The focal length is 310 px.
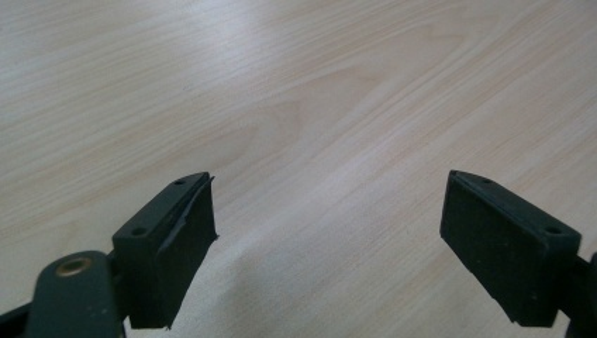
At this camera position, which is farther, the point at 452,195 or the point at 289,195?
the point at 289,195

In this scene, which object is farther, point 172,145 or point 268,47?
point 268,47

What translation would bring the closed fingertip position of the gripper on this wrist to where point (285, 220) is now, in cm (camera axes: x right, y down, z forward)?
(-1.6, 1.6, 2.9)

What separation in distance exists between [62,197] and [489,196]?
0.579 ft

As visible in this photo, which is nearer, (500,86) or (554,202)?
(554,202)

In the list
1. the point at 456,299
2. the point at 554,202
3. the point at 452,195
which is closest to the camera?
the point at 452,195

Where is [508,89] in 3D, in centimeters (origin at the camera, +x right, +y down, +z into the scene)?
(13.1, -5.0, 18.9)

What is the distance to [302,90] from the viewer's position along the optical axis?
0.605ft

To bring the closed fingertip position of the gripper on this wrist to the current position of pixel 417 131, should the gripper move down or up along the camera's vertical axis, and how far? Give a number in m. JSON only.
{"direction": "up", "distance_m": 0.028}

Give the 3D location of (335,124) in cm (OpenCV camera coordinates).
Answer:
(2.1, -2.5, 17.2)

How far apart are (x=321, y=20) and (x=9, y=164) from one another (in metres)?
0.205

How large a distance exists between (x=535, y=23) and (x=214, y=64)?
0.767 ft

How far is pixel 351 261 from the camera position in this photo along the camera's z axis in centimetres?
13.4

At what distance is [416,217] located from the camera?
145 millimetres

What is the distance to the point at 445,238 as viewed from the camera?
0.098m

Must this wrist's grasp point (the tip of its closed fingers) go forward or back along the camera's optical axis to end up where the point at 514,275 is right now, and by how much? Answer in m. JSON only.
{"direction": "back", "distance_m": 0.043}

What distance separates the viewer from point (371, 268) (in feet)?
0.435

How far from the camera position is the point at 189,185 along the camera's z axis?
3.39 inches

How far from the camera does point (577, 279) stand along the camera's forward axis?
62 millimetres

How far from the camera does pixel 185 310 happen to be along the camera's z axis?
12.3 cm

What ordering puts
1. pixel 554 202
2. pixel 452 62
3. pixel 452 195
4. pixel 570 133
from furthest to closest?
pixel 452 62
pixel 570 133
pixel 554 202
pixel 452 195

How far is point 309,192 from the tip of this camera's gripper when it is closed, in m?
0.037

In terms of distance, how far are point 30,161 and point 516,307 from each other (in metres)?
0.210

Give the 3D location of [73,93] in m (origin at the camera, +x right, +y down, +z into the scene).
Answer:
(-0.133, -0.045, 0.179)

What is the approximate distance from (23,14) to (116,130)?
0.137m

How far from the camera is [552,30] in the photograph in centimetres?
22.0

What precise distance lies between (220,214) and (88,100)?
0.363ft
